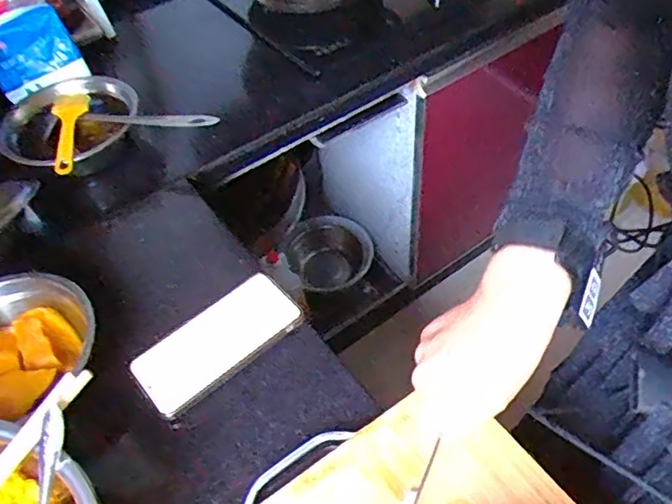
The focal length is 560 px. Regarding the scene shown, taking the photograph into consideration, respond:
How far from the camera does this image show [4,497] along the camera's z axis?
1.370ft

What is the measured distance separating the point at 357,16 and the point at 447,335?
692mm

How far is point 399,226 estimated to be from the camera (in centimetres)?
115.5

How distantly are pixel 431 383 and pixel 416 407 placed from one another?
0.095 metres

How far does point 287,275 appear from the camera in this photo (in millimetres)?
1106

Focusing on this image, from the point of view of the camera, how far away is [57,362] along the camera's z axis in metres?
0.485

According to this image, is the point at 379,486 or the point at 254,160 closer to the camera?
the point at 379,486

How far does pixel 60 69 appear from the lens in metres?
0.679

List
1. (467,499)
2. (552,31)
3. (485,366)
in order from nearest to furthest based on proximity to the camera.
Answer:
(485,366), (467,499), (552,31)

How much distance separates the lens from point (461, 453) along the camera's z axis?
1.448ft

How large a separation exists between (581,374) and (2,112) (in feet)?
2.201

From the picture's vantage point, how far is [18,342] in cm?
49.6

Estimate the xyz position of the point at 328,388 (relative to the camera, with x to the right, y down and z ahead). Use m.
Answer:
(-0.007, 0.123, 0.501)

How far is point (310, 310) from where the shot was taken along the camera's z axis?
1147 mm

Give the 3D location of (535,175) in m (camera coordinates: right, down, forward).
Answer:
(0.130, -0.050, 0.366)

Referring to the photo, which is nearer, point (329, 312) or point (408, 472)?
point (408, 472)

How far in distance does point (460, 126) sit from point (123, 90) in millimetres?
603

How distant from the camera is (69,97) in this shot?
0.666 metres

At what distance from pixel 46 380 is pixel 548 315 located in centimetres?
40.3

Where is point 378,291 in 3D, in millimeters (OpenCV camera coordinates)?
(94, 86, 1212)

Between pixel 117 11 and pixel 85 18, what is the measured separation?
0.125 meters

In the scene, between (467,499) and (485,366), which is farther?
(467,499)

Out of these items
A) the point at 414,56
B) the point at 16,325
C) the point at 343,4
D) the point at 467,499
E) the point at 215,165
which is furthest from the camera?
the point at 343,4
